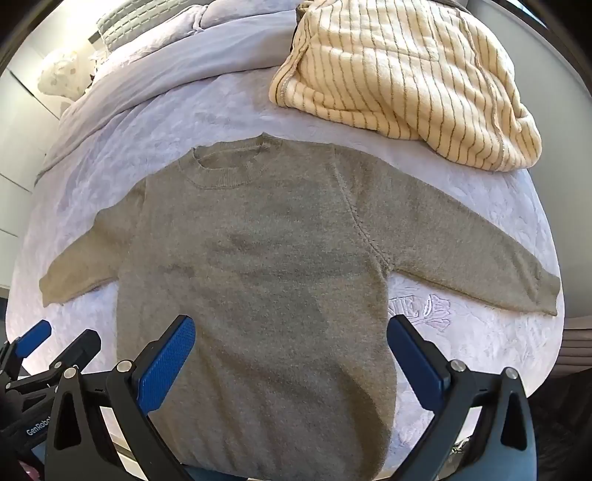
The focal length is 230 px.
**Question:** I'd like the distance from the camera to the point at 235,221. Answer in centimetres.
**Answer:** 28.1 centimetres

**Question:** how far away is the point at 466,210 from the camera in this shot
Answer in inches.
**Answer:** 9.5 inches

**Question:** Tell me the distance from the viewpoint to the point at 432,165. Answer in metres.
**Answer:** 0.268 metres

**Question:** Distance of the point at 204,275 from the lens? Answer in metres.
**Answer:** 0.268 metres

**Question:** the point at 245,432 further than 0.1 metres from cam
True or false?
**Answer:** True

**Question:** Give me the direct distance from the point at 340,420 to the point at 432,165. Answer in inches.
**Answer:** 13.9 inches

